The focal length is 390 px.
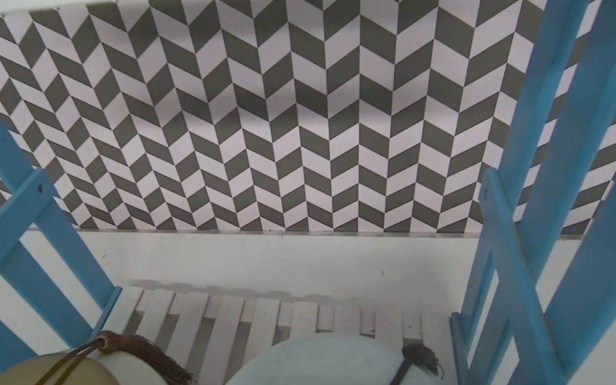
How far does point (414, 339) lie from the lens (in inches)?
12.26

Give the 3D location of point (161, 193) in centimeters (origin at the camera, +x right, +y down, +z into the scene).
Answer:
(-14.7, 0.2, 37.6)

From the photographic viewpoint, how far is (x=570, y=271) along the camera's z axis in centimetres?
15.1

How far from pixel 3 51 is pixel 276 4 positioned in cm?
23.0

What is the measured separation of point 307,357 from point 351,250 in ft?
0.711

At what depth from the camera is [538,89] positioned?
0.569ft

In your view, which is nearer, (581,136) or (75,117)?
(581,136)

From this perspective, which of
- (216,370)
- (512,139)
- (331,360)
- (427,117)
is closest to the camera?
(331,360)

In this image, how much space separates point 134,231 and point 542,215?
37.2 cm

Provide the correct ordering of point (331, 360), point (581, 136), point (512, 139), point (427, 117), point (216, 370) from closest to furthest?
point (581, 136), point (331, 360), point (512, 139), point (216, 370), point (427, 117)

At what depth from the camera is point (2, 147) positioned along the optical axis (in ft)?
0.678

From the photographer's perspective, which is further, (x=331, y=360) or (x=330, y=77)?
(x=330, y=77)

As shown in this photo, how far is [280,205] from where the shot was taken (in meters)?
0.375

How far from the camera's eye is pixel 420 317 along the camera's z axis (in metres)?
0.328

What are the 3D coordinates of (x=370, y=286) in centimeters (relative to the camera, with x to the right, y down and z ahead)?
(5.1, 7.6, 35.0)

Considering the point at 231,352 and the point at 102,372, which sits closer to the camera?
the point at 102,372

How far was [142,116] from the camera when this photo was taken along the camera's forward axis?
324 mm

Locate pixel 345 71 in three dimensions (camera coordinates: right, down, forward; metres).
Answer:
(0.026, -0.083, 0.297)

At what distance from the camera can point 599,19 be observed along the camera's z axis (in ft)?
0.439

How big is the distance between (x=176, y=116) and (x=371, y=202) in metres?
0.187

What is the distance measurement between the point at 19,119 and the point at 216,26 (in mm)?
213

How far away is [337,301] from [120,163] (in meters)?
0.232

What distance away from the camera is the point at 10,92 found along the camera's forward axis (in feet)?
1.025
